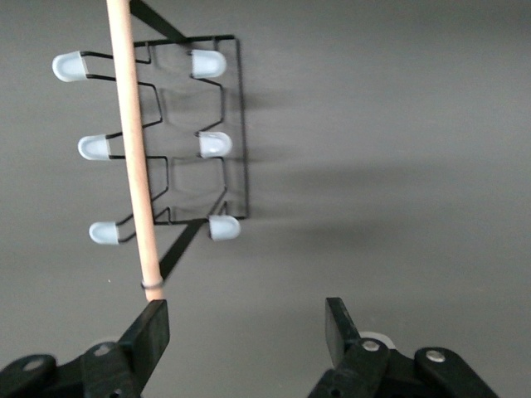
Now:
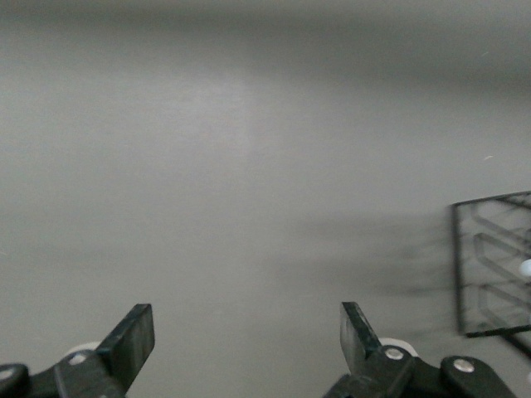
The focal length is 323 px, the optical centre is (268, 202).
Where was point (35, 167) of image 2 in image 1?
hidden
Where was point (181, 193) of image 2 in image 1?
[330, 187]
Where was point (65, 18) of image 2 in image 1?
out of view
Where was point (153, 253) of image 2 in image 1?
[296, 261]
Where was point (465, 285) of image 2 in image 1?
out of view
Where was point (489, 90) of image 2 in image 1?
out of view
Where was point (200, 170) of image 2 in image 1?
[354, 156]
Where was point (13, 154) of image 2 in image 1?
[108, 160]
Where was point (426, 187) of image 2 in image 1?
out of view
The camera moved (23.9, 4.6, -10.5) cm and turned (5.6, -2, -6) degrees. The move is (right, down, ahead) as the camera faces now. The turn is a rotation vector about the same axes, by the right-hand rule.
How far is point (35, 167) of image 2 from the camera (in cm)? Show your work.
Match in image 1: hidden, so can't triangulate
Depth ≈ 53.8 cm
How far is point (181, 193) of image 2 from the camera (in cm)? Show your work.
Match in image 1: (330, 187)
Lens distortion: small
Without the rotation = (330, 187) rotated by (-5.6, 2, 6) degrees = (341, 226)
Disparity in x = 341 - 181 = 160 px
Pixels from centre = 341 - 268 = 73 px
Depth = (focal length · move right - pixels from centre · move ahead) / disparity = (323 · 23.9 - 73 · (-10.5)) / 160 = (7719.7 - (-766.5)) / 160 = 8486.2 / 160 = 53.0 cm
